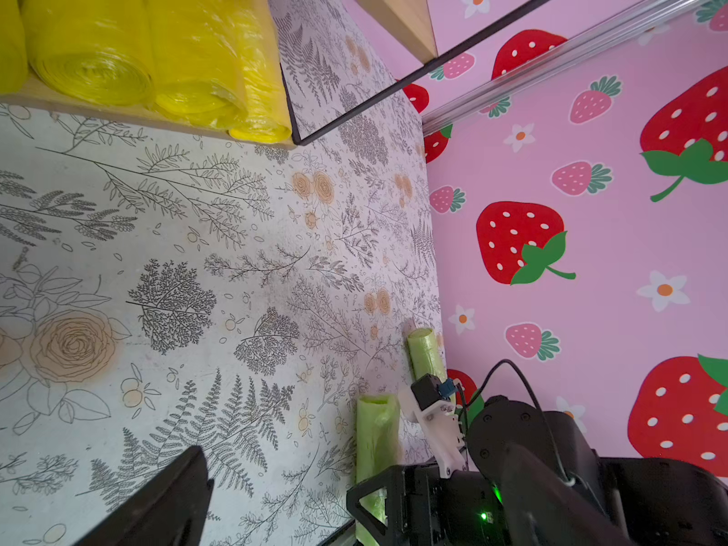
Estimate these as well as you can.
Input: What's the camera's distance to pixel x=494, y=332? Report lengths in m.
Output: roughly 0.649 m
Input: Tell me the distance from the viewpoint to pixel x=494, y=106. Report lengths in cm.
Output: roughly 73.0 cm
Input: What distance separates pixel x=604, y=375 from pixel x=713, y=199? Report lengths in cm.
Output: roughly 31.1 cm
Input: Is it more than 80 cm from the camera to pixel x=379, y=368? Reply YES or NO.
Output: NO
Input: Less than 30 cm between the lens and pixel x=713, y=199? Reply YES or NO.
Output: NO
